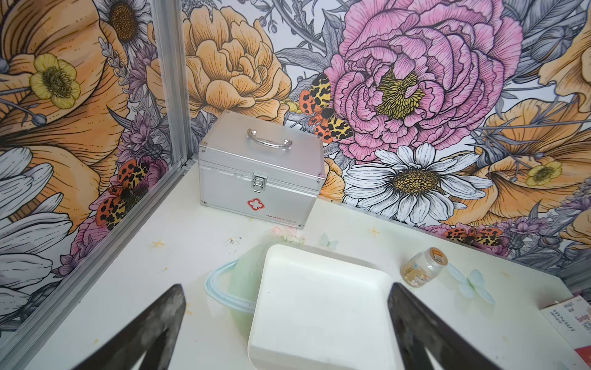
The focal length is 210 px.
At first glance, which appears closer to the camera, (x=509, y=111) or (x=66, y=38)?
(x=66, y=38)

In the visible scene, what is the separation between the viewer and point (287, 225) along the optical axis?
1.648ft

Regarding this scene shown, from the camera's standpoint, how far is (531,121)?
414 mm

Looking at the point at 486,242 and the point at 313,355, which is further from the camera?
the point at 486,242

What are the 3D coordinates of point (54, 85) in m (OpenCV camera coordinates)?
(-0.312, -0.116, 0.273)

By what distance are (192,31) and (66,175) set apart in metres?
0.341

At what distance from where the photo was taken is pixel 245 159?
0.400 metres

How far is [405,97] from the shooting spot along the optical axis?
436 mm

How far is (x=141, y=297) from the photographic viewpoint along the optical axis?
34.0 centimetres

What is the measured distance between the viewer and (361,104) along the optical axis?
46.1cm

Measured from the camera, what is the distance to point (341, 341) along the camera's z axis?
364 millimetres

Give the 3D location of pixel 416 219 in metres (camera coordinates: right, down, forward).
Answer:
(0.379, 0.112, 0.619)

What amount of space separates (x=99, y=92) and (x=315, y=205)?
1.614 ft

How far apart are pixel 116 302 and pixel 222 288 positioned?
0.527ft

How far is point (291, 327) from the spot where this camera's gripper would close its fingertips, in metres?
0.326

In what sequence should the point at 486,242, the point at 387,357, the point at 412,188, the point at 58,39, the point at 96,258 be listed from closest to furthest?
the point at 58,39, the point at 387,357, the point at 96,258, the point at 412,188, the point at 486,242

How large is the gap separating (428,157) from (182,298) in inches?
22.34

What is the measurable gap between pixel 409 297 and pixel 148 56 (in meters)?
0.539

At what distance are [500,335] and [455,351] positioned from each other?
61.6cm

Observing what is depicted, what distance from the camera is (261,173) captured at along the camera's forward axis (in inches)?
16.32

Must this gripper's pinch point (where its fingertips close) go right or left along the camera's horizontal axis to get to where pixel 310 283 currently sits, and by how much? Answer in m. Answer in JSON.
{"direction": "right", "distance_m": 0.041}

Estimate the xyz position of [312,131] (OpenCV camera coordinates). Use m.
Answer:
(0.057, -0.113, 0.524)

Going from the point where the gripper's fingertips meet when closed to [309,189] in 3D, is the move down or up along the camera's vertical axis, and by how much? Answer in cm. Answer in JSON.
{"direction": "up", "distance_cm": 3.1}

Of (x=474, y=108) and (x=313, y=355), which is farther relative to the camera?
(x=474, y=108)

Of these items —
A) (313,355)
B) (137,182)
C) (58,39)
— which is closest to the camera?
(58,39)

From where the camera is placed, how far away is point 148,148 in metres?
0.490

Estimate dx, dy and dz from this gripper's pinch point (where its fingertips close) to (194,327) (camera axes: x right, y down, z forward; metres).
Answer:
(-0.152, 0.170, 0.234)
